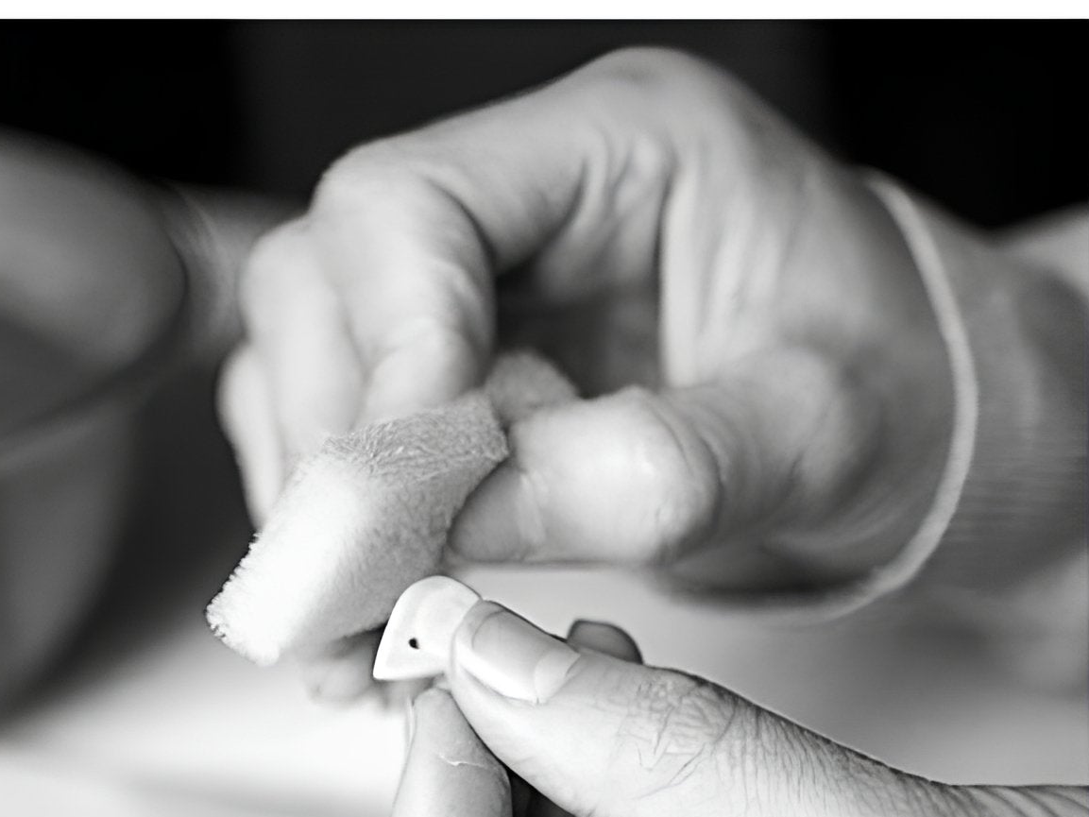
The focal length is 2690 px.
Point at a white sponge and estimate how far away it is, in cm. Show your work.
Pixel: (372, 518)
Edges: (230, 646), (545, 361)
Apparent size = √((545 − 230)² + (646 − 361)²) = 425 px
Real size ≈ 6.4 cm
Distance = focal length × real size / apparent size = 2690 × 6.4 / 425 = 40.5 cm
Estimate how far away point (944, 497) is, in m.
0.539
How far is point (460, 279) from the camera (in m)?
0.487
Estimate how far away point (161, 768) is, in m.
0.540
